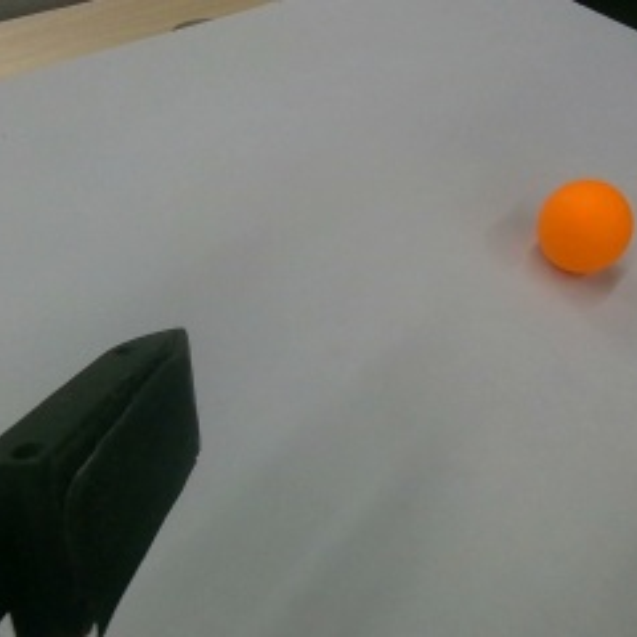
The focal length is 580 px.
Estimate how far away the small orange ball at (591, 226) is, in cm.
23.0
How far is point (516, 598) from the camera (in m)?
0.170
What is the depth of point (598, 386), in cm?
22.2
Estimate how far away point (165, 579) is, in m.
0.161
